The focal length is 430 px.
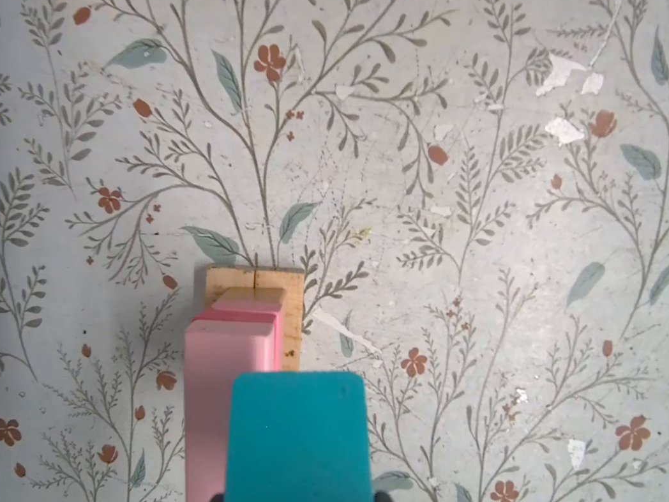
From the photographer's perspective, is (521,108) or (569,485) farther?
(569,485)

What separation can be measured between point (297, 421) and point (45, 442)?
8.91 inches

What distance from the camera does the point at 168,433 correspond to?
9.24 inches

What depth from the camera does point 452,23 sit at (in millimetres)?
218

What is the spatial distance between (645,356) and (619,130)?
4.35 inches

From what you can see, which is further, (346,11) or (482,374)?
(482,374)

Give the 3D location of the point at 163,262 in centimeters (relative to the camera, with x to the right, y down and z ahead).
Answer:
(-9.3, 0.6, 22.5)

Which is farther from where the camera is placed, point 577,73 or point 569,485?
point 569,485

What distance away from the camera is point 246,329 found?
0.480ft

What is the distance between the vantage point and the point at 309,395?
0.093 m

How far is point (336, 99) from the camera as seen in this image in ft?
0.721

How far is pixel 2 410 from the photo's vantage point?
0.753ft

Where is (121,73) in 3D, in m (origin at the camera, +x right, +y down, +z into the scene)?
(-0.109, -0.084, 0.214)

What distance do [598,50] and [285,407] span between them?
224mm

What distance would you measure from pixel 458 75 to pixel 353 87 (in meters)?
0.051

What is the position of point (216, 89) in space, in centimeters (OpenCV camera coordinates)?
(-6.0, -7.6, 21.7)

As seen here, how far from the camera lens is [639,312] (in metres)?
0.237

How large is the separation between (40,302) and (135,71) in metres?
0.128

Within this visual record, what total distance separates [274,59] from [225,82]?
0.027 m

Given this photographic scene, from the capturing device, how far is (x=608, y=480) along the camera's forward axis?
0.246 meters

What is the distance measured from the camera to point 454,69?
0.221 m
